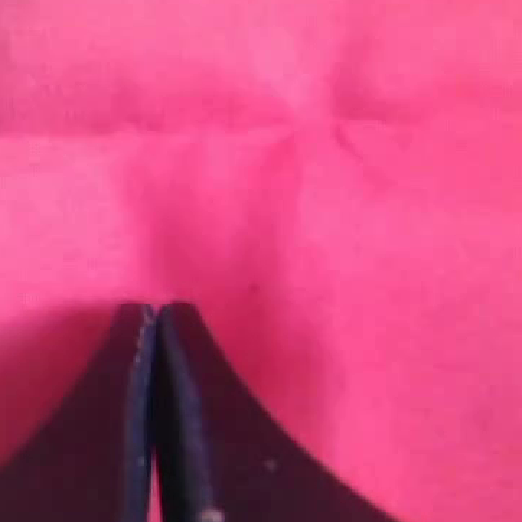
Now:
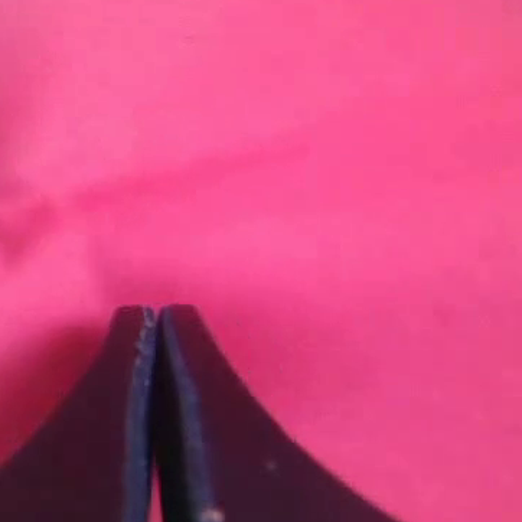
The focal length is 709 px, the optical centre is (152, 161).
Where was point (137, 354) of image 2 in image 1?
on the gripper
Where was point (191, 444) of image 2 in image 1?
on the gripper
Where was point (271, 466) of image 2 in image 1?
on the gripper
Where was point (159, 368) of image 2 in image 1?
on the gripper
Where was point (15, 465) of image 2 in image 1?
on the gripper
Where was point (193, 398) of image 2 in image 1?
on the gripper
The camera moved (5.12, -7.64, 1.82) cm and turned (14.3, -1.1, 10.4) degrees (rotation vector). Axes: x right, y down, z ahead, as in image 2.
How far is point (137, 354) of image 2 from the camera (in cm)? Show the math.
Match in image 1: it moves with the camera, so can't triangulate
Depth: about 9.7 cm
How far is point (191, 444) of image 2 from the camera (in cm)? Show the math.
Match in image 1: it moves with the camera, so can't triangulate
Depth: about 7.7 cm
